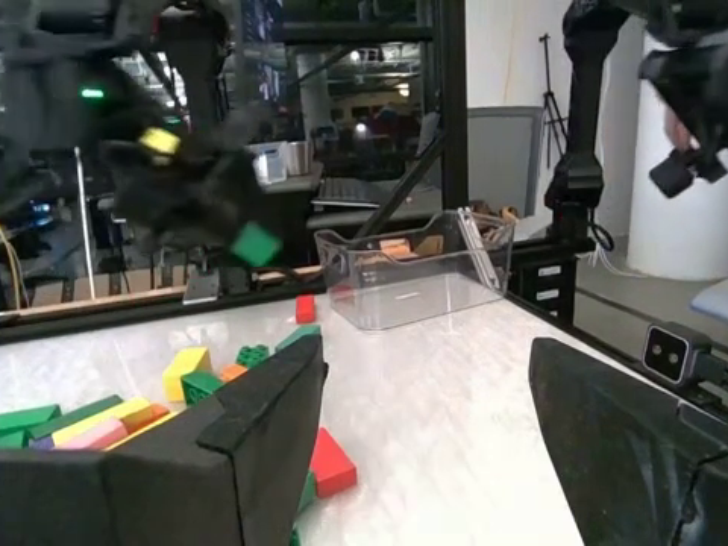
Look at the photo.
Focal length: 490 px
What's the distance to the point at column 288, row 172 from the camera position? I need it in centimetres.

Approximately 114.3 centimetres

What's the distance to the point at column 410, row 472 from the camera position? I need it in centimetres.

Approximately 35.4 centimetres

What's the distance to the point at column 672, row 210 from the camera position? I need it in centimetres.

Approximately 273.6 centimetres

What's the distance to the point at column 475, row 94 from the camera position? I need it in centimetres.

Approximately 314.4 centimetres

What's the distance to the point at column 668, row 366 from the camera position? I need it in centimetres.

Approximately 43.6 centimetres

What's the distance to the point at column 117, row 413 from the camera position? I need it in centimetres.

Approximately 42.5 centimetres

